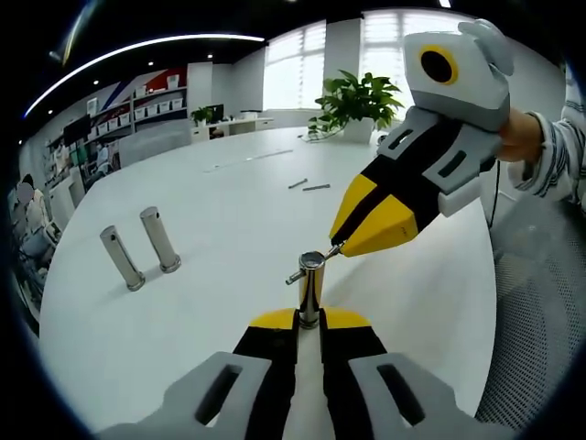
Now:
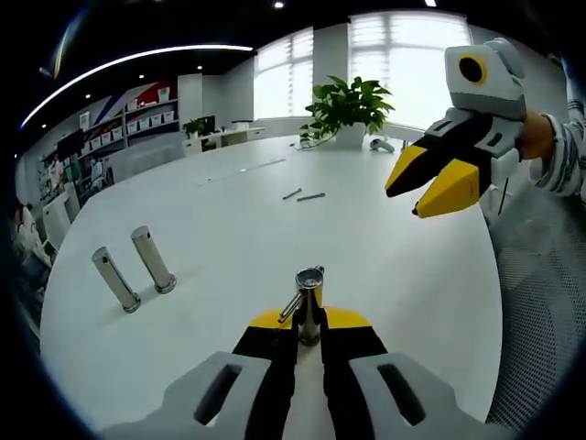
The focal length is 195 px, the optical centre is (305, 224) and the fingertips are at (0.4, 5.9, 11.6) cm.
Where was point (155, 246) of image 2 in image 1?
[163, 226]
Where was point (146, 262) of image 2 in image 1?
[153, 242]
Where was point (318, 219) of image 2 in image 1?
[321, 209]
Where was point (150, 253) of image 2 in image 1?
[158, 233]
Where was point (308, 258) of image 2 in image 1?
[309, 246]
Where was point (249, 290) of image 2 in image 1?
[251, 273]
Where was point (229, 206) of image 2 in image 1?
[235, 193]
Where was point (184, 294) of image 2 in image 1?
[188, 275]
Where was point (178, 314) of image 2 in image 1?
[181, 295]
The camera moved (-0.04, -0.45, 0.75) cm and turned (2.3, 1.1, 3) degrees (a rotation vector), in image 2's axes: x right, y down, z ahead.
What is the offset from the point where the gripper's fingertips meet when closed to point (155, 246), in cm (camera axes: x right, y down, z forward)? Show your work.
In image 1: (163, 226)
Lens distortion: too large to triangulate
Depth by eye ≈ 13.6 cm
Right of the camera ≈ -13.7 cm
Down from the camera ≈ 2.0 cm
From the fingertips = (right, down, depth) − fingertips = (-13.7, 2.0, 13.6) − (0.4, 5.9, 11.6) = (-14.1, -3.9, 2.0) cm
Between the fingers? no
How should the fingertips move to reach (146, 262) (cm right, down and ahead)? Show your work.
In image 1: (153, 242)
Lens distortion: too large to triangulate
Depth by eye ≈ 12.7 cm
Right of the camera ≈ -14.1 cm
Down from the camera ≈ 3.4 cm
From the fingertips = (right, down, depth) − fingertips = (-14.1, 3.4, 12.7) − (0.4, 5.9, 11.6) = (-14.5, -2.5, 1.1) cm
Between the fingers? no
